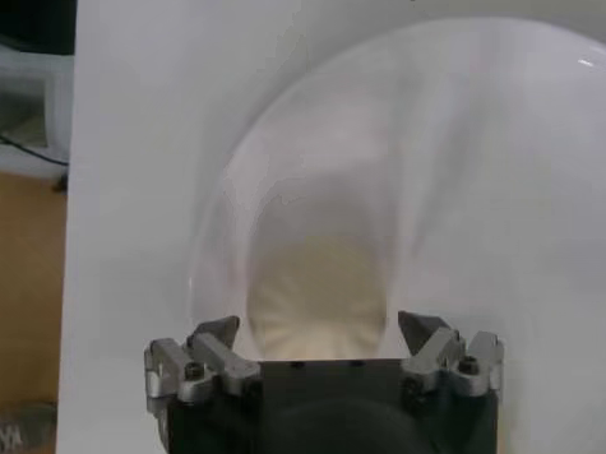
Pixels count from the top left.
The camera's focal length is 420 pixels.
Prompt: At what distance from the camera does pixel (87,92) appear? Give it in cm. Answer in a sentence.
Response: The camera is separated from pixel (87,92) by 25.7 cm.

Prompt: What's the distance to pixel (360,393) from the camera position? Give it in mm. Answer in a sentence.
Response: In camera coordinates, pixel (360,393) has a depth of 148 mm.

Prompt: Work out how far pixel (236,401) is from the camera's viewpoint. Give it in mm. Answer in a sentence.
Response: The z-distance from the camera to pixel (236,401) is 146 mm.

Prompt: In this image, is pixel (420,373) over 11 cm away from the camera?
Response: Yes

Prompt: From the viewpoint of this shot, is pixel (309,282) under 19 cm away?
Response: No

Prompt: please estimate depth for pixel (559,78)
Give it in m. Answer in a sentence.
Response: Pixel (559,78) sits 0.232 m from the camera.

